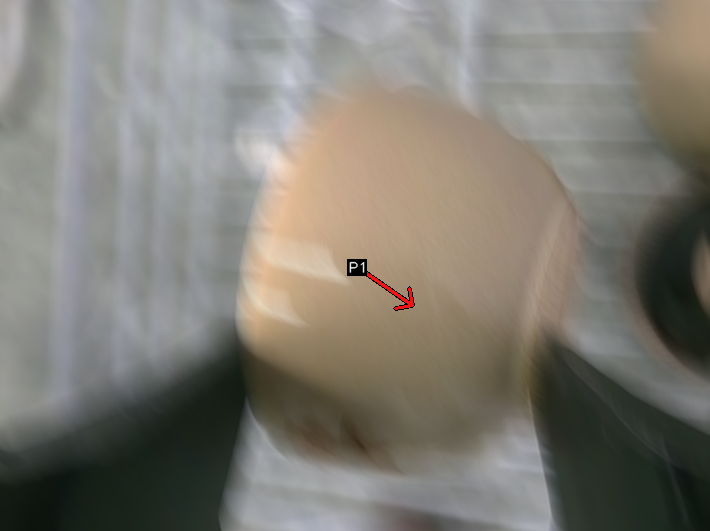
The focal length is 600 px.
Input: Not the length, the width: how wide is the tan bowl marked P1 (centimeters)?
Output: 7.8
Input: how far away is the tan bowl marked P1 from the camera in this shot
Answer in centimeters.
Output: 12.6
